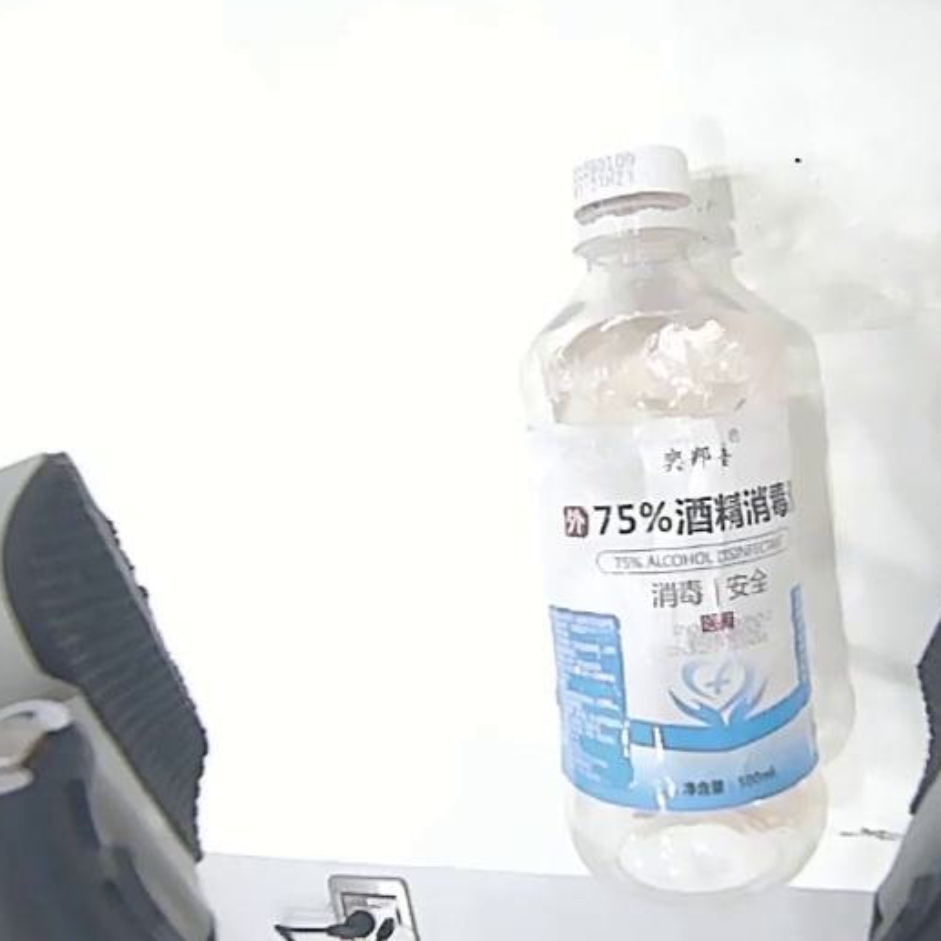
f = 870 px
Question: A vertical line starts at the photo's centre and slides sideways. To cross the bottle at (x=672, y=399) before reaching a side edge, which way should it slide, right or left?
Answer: right

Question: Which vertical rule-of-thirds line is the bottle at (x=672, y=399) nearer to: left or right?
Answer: right

